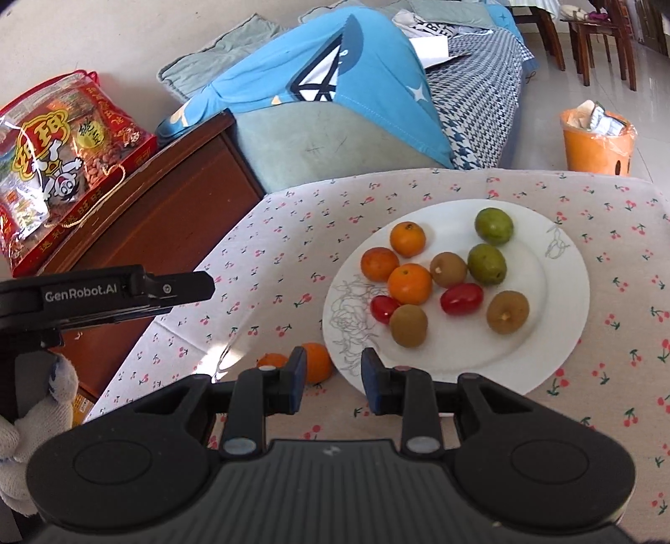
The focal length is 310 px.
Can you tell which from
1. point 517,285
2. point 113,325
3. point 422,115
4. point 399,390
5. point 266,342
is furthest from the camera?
point 113,325

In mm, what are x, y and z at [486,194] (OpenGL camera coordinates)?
(160, 89, -282)

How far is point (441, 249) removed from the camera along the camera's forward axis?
0.255 metres

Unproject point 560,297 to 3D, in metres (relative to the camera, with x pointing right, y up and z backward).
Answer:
(0.152, -0.010, -0.164)

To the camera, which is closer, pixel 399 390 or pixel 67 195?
pixel 399 390

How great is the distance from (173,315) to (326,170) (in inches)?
11.49

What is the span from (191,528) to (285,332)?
24.2cm

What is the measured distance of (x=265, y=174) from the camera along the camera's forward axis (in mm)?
507

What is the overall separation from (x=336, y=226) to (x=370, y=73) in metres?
0.185

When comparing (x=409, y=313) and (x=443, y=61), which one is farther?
(x=443, y=61)

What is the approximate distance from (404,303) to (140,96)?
0.863 metres

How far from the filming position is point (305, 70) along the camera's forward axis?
1.028ft

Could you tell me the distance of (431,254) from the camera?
257mm

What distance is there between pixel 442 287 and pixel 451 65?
0.739 m

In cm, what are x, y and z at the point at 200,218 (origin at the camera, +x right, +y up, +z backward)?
(-20.0, 9.7, -44.6)

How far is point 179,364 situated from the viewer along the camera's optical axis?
30.2 cm

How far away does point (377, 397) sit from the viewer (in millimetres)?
91

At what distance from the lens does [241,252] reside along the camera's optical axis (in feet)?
1.347

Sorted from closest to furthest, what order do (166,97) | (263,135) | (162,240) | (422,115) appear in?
(422,115) → (162,240) → (263,135) → (166,97)

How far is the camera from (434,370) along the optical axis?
182 mm

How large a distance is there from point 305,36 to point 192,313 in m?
0.363

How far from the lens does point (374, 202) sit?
0.365 meters
